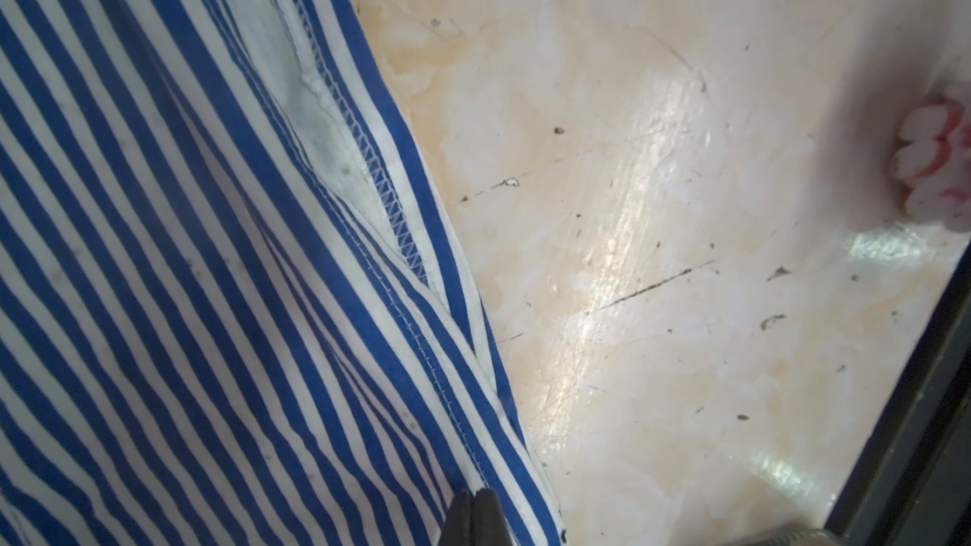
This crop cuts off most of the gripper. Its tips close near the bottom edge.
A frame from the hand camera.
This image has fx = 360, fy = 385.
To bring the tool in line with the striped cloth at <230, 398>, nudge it left.
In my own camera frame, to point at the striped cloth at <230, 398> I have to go up.
